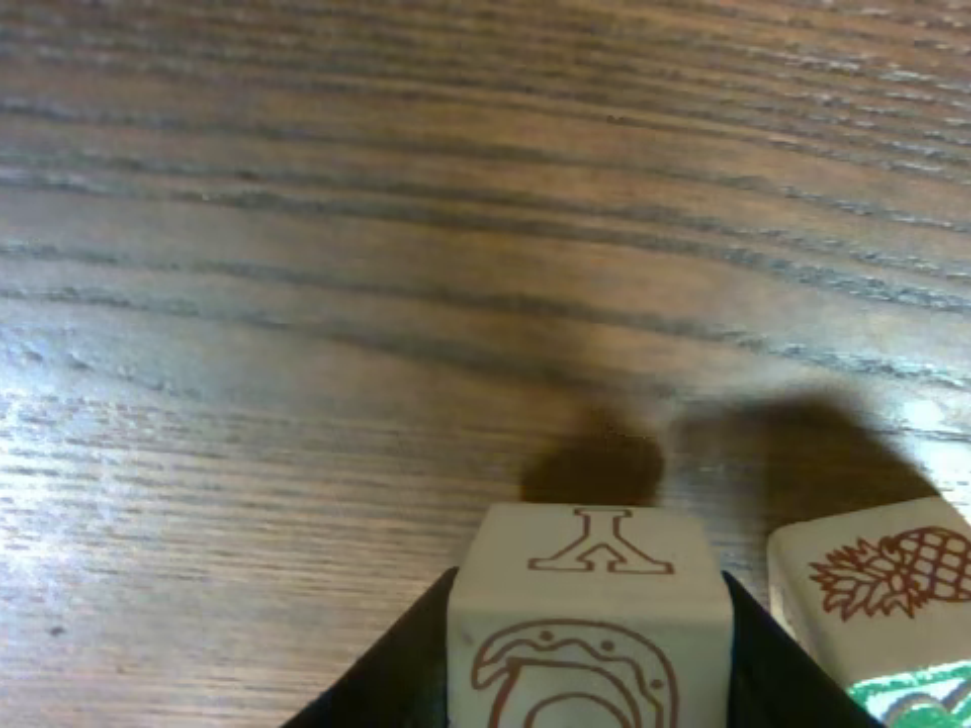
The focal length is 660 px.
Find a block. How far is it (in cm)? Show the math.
Position in the image: (587, 607)
Edge pixels: (448, 615), (731, 615)
Size in the image = 731 − 448 = 283 px
True size ≈ 3.2 cm
Depth = focal length × true size ÷ size in the image = 660 × 3.2 ÷ 283 = 7.5 cm
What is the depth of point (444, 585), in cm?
8.4
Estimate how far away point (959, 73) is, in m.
0.080
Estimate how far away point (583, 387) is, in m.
0.095
